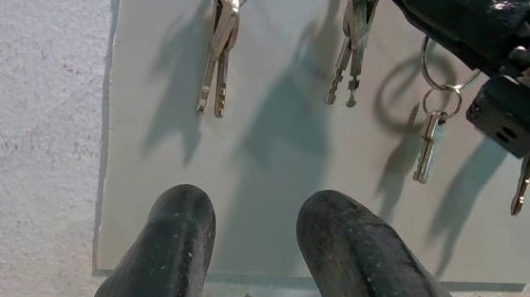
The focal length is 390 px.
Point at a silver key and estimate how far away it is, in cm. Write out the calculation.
Pixel: (433, 127)
Edges: (416, 180), (439, 112)
Size in the image = √((439 - 416)² + (180 - 112)²) = 72 px
Real size ≈ 4.0 cm
Distance from the camera = focal length · real size / size in the image = 390 · 4.0 / 72 = 21.7 cm
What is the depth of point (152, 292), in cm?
6.1
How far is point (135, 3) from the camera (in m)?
0.172
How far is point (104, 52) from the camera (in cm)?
17.8
